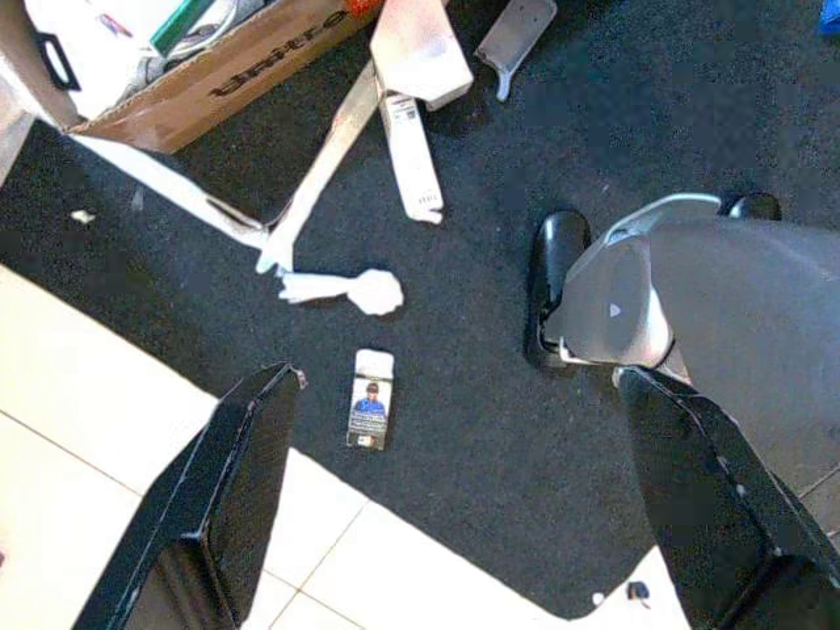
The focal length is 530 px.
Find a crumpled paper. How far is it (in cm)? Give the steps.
Location: (373, 290)
Edge pixels: (280, 292), (402, 292)
Span in the image = 402 − 280 = 122 px
True span ≈ 14.5 cm
Distance = focal length × true span ÷ span in the image = 530 × 14.5 ÷ 122 = 63.0 cm
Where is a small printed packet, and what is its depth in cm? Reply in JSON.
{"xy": [370, 418], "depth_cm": 64.8}
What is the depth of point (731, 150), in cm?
61.4
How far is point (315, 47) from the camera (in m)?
0.54
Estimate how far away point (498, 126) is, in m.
0.60
